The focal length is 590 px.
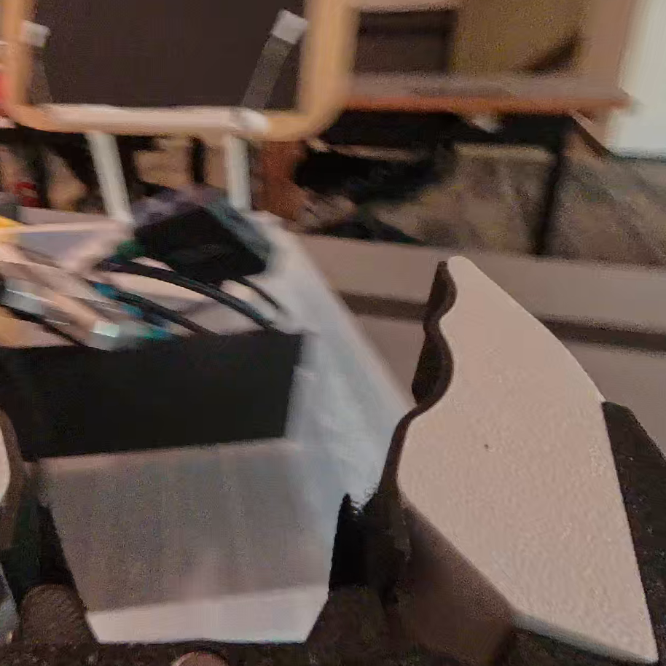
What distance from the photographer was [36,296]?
257mm

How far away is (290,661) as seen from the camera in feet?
0.181

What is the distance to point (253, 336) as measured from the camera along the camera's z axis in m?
0.309

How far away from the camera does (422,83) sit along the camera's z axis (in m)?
1.932

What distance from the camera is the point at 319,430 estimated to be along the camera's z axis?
0.350m

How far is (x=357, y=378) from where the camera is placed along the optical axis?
0.275 metres

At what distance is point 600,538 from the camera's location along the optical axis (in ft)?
0.255
